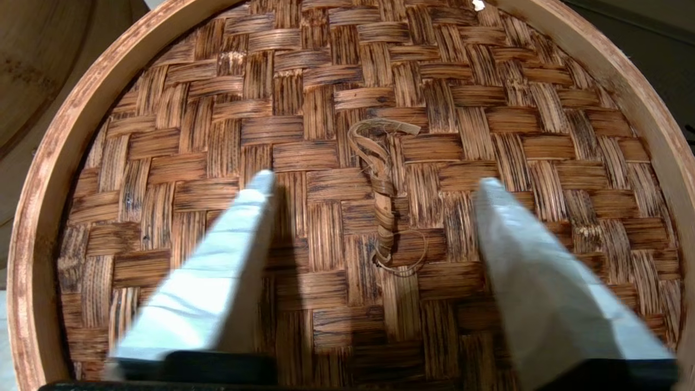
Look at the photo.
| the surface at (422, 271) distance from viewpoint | 5 in |
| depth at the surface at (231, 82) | 6 in |
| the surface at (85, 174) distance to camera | 6 in |
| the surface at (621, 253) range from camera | 5 in |
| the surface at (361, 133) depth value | 6 in |
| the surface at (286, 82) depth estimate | 6 in |
